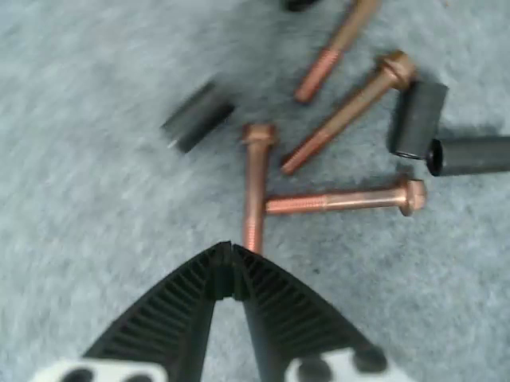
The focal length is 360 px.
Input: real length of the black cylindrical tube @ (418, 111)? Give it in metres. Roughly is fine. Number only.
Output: 0.03
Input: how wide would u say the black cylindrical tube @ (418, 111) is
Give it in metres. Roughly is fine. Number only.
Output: 0.02
